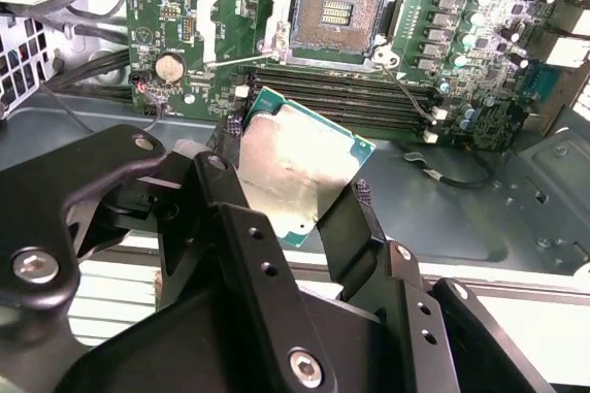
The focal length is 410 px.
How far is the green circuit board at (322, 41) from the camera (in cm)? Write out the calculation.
Actual size ≈ 27.9 cm
Edge pixels: (130, 36), (525, 48)
Apparent size = √((525 − 130)² + (48 − 36)²) = 395 px
Depth = focal length × actual size ÷ apparent size = 410 × 27.9 ÷ 395 = 29.0 cm
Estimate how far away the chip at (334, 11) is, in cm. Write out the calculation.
Actual size ≈ 5.7 cm
Edge pixels: (296, 7), (379, 17)
Apparent size = √((379 − 296)² + (17 − 7)²) = 84 px
Depth = focal length × actual size ÷ apparent size = 410 × 5.7 ÷ 84 = 27.8 cm
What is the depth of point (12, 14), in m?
0.25
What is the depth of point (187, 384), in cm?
6.1
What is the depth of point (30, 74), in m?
0.28
